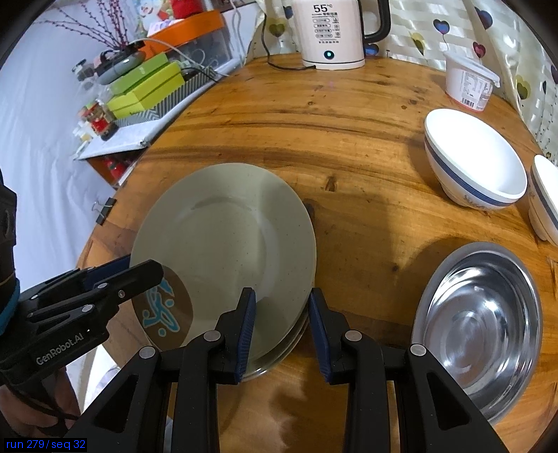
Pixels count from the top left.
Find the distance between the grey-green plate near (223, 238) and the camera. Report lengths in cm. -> About 15.6 cm
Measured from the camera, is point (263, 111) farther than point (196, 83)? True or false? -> False
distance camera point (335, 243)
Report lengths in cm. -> About 16.7 cm
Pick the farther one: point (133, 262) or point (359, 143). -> Point (359, 143)
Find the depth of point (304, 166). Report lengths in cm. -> About 21.7 cm
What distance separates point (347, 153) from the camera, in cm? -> About 21.5 cm
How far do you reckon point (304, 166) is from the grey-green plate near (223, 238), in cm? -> About 11.4 cm
